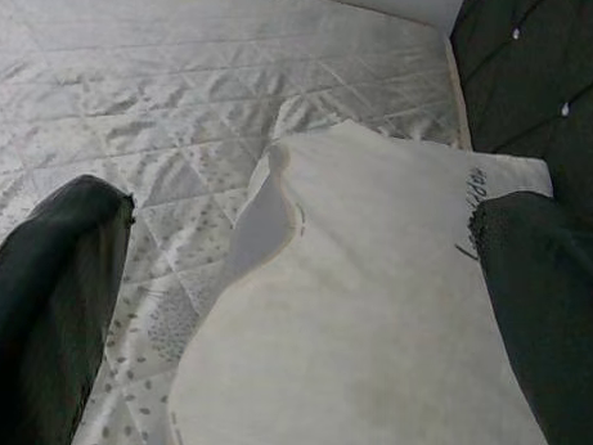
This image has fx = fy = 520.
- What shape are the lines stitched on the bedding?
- The stitched lines form a diamond pattern.
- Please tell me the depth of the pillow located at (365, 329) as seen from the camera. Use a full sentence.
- The distance between the lens and the pillow located at (365, 329) is 34.9cm.
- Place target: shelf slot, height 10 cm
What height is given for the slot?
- 10 cm
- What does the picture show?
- Two dark gripper fingers reach over a pale pillow on a quilted, patterned bed beside a dark tufted headboard.
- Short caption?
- Gripper over a bed
